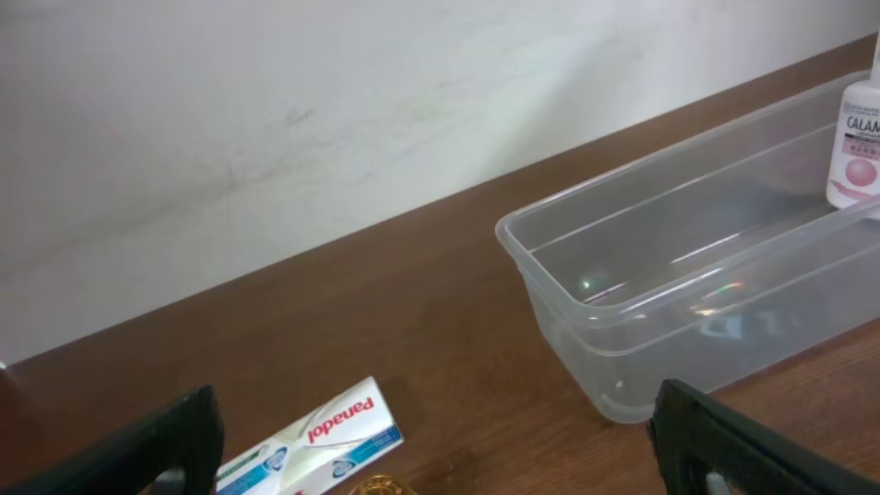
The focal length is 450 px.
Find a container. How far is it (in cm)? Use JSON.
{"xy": [697, 303], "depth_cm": 21.4}
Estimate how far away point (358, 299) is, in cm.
47.8
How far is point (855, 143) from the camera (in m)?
0.331
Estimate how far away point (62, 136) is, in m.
0.506
